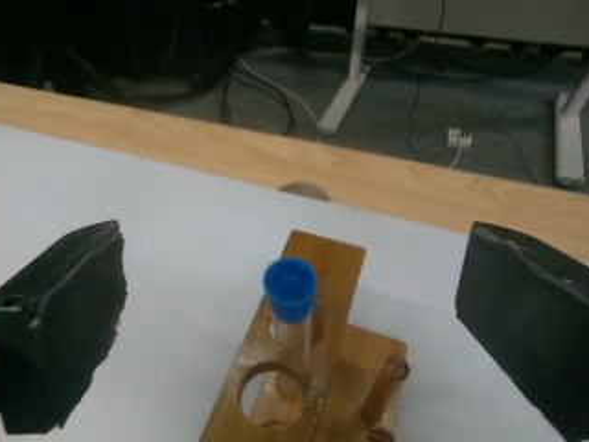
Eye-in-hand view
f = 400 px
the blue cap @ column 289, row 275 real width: 1.4 cm
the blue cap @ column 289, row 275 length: 2.0 cm
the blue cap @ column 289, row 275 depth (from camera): 12.4 cm
